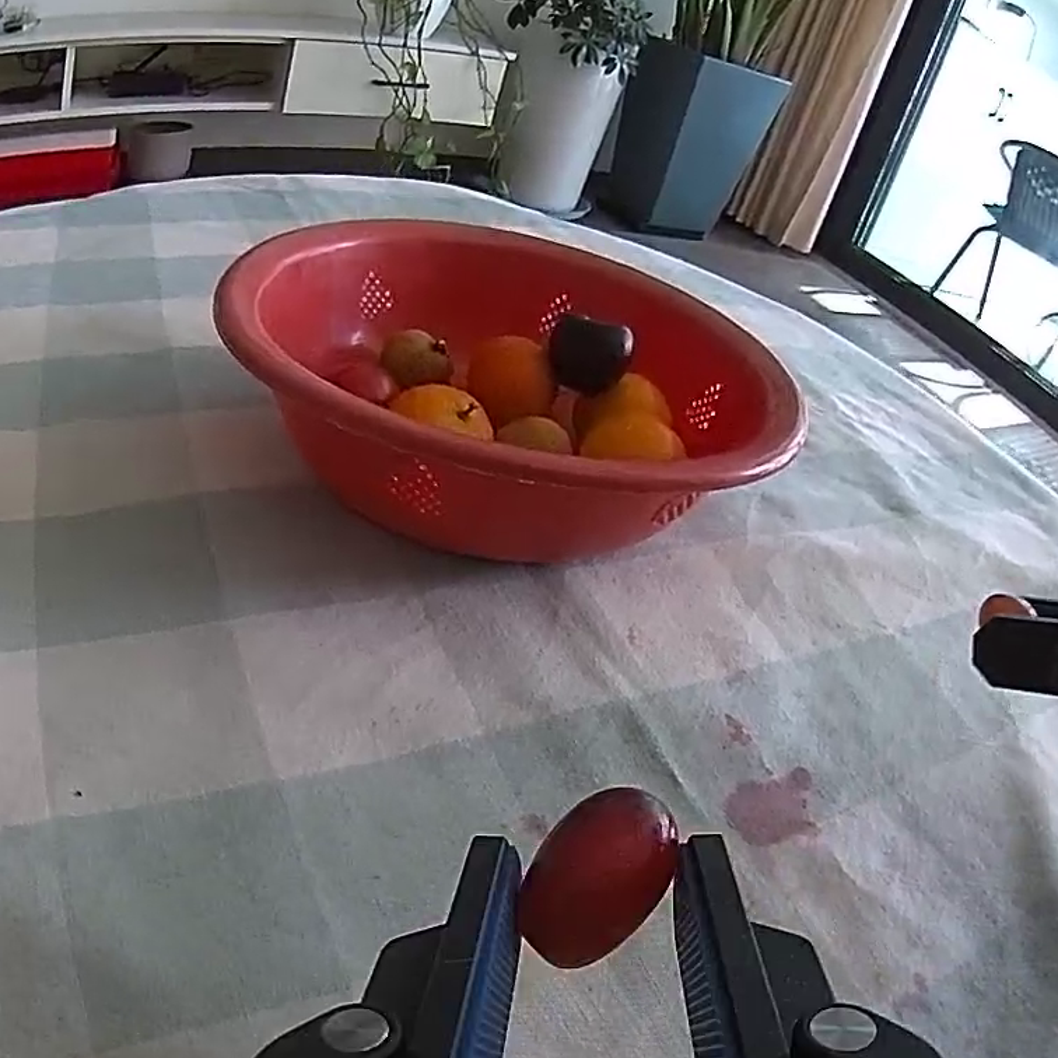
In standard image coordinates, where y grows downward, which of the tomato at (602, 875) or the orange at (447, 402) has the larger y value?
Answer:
the tomato
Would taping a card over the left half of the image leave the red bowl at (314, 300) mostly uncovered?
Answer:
no
